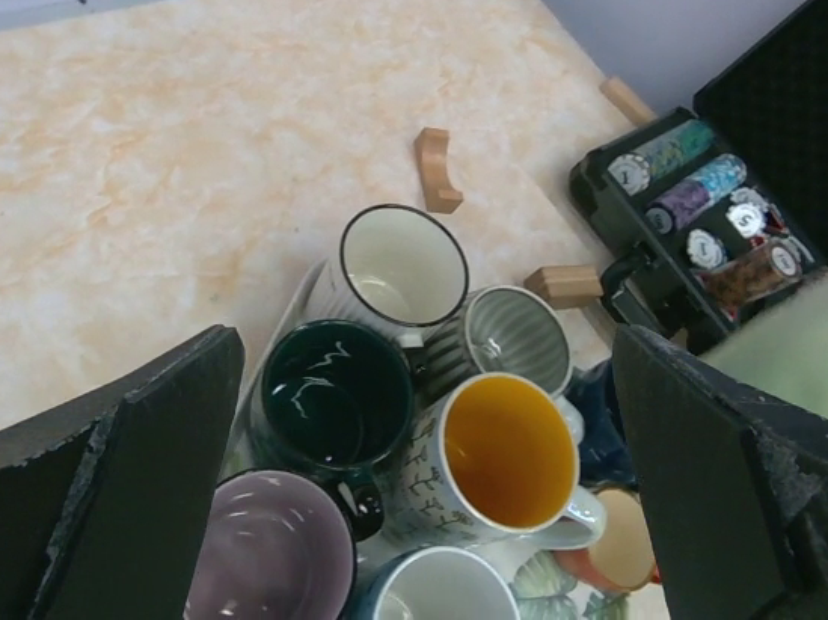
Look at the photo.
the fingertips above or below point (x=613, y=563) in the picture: above
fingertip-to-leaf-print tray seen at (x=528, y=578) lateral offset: right: 7.2 centimetres
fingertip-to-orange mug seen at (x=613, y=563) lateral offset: right: 12.2 centimetres
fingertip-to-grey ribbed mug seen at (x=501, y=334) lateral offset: right: 5.7 centimetres
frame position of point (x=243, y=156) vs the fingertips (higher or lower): higher
